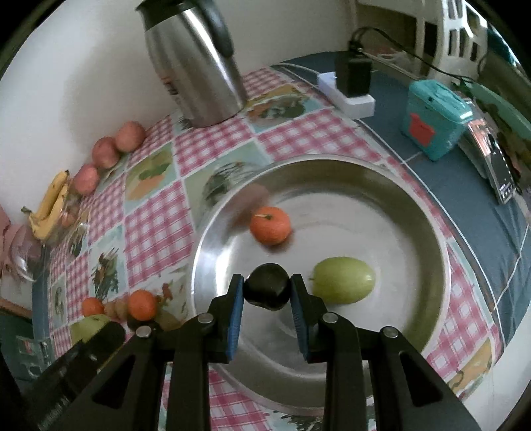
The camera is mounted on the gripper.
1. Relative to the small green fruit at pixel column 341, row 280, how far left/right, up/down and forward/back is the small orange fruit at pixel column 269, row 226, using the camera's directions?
left by 5.1 centimetres / up by 3.9 centimetres / forward by 4.0 centimetres
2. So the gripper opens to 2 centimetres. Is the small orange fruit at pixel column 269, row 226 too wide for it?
yes
